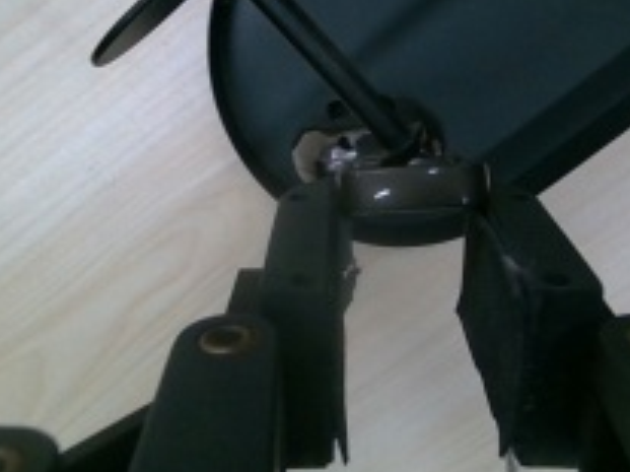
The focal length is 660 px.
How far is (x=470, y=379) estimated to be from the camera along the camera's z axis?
316 mm

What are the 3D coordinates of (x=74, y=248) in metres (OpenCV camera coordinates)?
(-0.106, 0.005, 0.297)

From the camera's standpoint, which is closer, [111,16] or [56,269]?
[111,16]

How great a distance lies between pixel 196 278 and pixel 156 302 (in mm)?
22

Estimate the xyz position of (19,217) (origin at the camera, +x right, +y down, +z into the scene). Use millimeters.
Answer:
(-129, -8, 293)

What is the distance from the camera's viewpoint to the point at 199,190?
28.9 centimetres

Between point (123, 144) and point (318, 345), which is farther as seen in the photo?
point (123, 144)

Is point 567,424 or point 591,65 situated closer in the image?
point 567,424

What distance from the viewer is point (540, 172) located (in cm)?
28.1

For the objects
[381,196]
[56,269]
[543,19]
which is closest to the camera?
[381,196]

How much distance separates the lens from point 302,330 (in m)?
0.078

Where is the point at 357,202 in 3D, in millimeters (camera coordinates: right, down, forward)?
(7, -6, 108)

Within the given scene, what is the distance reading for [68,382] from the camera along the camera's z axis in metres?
0.316

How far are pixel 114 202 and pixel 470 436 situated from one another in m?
0.201

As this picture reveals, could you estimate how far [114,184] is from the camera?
0.946 ft

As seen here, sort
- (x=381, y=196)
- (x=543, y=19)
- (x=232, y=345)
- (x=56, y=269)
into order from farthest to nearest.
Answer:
(x=56, y=269), (x=543, y=19), (x=381, y=196), (x=232, y=345)

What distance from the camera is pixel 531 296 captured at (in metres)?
0.076

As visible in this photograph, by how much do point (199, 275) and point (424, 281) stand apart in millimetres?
102

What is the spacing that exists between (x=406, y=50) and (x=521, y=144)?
0.214ft

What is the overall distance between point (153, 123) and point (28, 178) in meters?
0.060

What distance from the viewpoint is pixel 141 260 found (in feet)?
0.980

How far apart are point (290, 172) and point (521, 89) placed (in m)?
0.105

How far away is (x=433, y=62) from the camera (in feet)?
0.892
